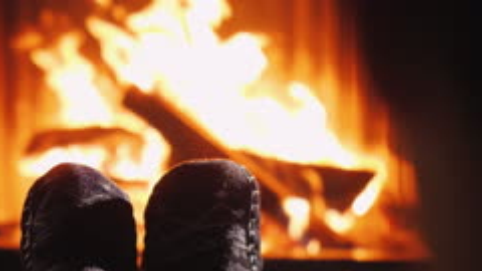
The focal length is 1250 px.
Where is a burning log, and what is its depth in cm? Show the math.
Position in the image: (258, 165)
Endpoints: (123, 101), (346, 207)
Span in pixels = sqrt((346 - 123)^2 + (207 - 101)^2) = 247 px
Physical span: about 27.0 cm
Depth = focal length * physical span / span in pixels = 1250 * 27.0 / 247 = 136.6 cm
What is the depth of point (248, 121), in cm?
137.2
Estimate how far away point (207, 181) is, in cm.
132.1
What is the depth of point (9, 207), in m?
1.410
